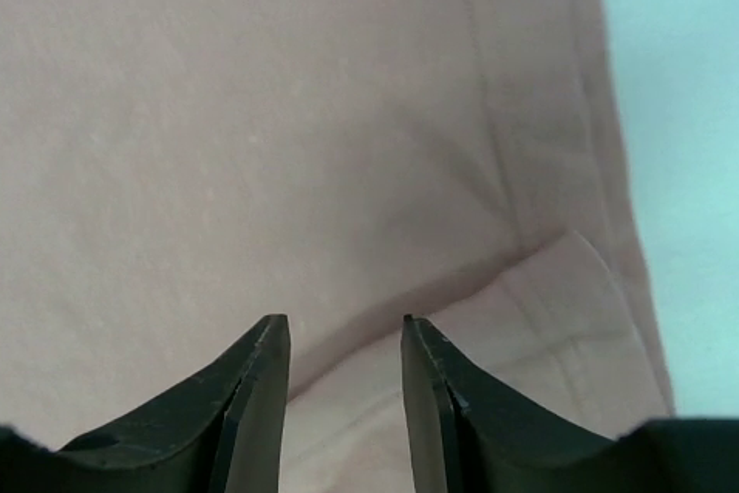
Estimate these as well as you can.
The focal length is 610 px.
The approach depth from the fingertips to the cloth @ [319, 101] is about 6.4 centimeters.
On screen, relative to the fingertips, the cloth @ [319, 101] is higher.
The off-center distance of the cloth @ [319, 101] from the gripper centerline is 0.7 centimeters to the left.
